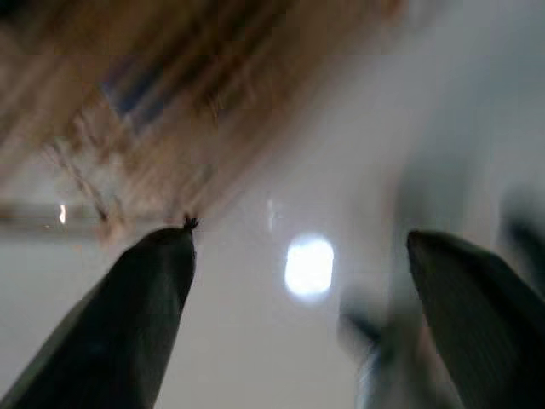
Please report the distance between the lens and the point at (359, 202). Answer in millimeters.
Depth: 838 mm.
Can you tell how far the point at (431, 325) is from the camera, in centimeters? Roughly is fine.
It's roughly 9 cm from the lens.
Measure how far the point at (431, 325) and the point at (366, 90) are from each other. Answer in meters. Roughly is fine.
Just about 0.82 m.
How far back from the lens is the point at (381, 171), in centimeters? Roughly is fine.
Looks like 84 cm.
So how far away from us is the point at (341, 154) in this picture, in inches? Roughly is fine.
Somewhere near 33 in.
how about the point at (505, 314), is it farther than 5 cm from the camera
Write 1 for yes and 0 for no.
1
